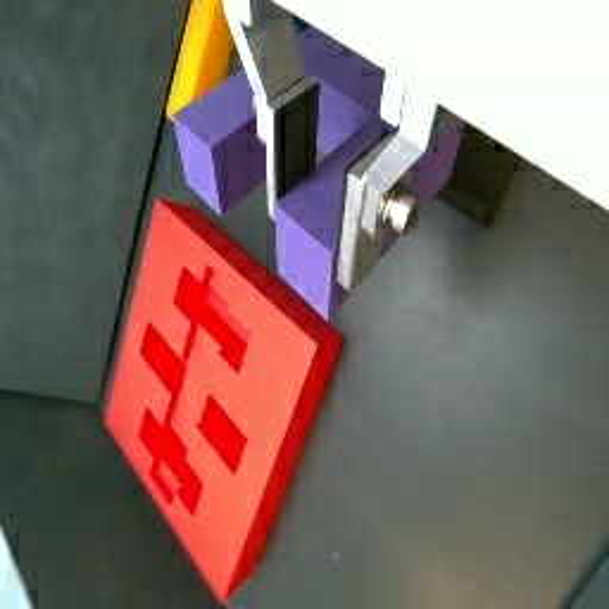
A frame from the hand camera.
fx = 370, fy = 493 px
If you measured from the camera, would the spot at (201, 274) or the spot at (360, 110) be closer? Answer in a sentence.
Comparing the spot at (201, 274) with the spot at (360, 110), the nearer to the camera is the spot at (360, 110).

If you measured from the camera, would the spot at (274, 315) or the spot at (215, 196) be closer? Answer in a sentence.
Comparing the spot at (274, 315) with the spot at (215, 196), the nearer to the camera is the spot at (215, 196).

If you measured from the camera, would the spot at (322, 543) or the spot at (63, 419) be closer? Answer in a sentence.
Comparing the spot at (322, 543) with the spot at (63, 419), the nearer to the camera is the spot at (322, 543).

